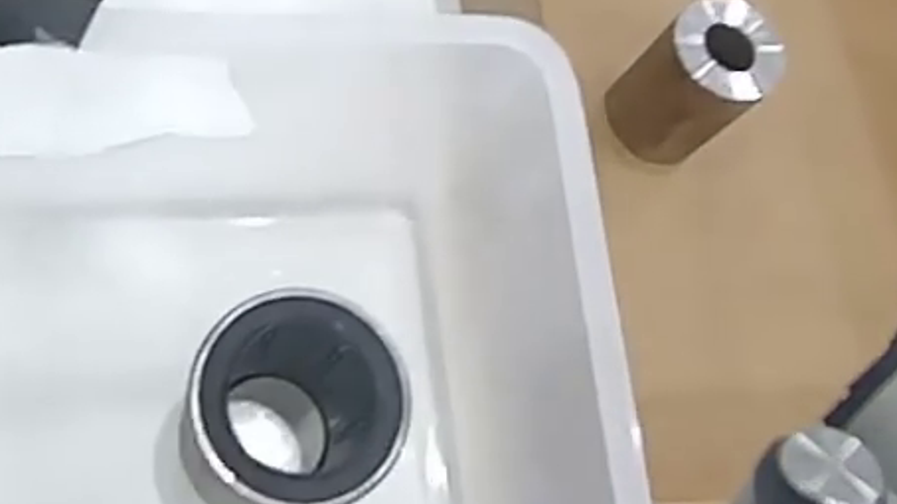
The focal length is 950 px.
What is the real-world size of the hollow metal cylinder @ (x=712, y=66) at its longest?
=> 61 millimetres
Is the hollow metal cylinder @ (x=712, y=66)'s width bigger than 20 millimetres?
=> yep
Report the depth value at the hollow metal cylinder @ (x=712, y=66).
=> 291 millimetres
